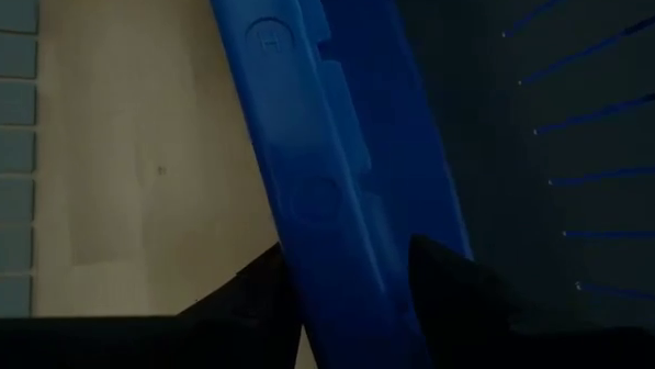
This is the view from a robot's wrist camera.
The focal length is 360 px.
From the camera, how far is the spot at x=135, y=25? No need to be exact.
257 millimetres
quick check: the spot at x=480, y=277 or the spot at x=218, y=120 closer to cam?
The spot at x=480, y=277
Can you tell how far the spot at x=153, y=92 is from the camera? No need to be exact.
256 millimetres
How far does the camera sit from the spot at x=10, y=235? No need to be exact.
219 millimetres
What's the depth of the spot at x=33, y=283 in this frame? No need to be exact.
220 millimetres
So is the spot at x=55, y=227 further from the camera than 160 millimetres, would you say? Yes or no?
Yes
